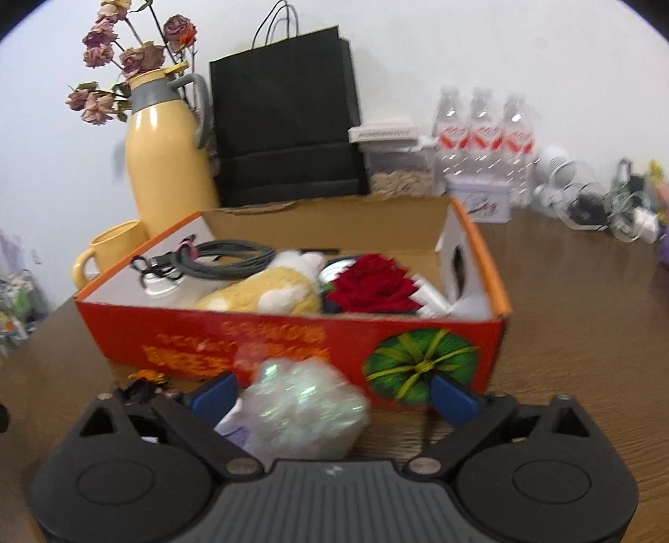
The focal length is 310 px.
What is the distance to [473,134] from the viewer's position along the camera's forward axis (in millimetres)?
440

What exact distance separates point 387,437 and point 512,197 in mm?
520

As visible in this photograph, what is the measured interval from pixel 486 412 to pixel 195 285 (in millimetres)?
248

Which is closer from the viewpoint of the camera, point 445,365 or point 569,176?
point 445,365

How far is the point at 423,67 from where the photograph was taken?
431mm

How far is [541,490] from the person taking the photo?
0.04 metres

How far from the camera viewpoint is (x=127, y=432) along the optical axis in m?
0.06

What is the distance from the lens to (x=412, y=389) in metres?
0.16

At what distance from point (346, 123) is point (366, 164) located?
0.07 metres

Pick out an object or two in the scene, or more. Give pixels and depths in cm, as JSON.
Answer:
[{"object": "red box", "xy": [292, 338], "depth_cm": 16.0}, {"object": "crinkly iridescent ball", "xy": [302, 412], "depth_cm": 12.7}]

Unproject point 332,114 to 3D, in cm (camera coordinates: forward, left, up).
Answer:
(41.9, 0.5, 28.9)

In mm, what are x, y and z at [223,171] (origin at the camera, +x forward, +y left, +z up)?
(515, 208, 241)

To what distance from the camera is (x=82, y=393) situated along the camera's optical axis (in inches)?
8.06

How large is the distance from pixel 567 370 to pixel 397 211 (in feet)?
0.78

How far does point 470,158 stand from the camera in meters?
0.46

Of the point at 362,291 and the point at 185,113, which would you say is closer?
the point at 362,291

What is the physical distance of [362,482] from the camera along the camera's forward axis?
0.168 feet

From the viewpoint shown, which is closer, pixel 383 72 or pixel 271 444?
pixel 271 444
